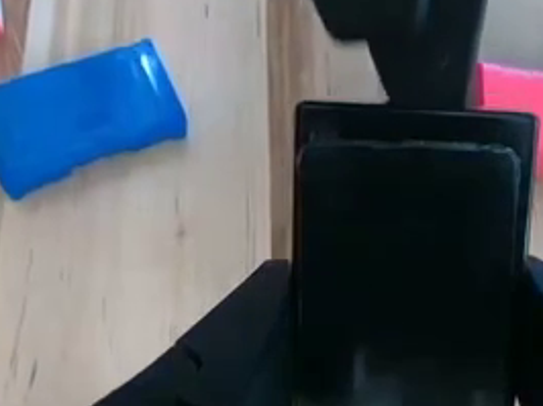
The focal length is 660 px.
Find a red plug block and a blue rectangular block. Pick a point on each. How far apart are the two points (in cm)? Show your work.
Red plug block: pixel (521, 90), depth ≈ 24.0 cm
Blue rectangular block: pixel (88, 109), depth ≈ 21.8 cm
Gap in the image plane ≈ 14.9 cm
Depth gap = 24.0 - 21.8 = 2.2 cm
Distance = √(gap in the image plane² + depth gap²) = √(14.9² + 2.2²) = 15.1 cm
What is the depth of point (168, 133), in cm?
22.8
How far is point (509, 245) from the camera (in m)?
0.092
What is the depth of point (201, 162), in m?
0.238
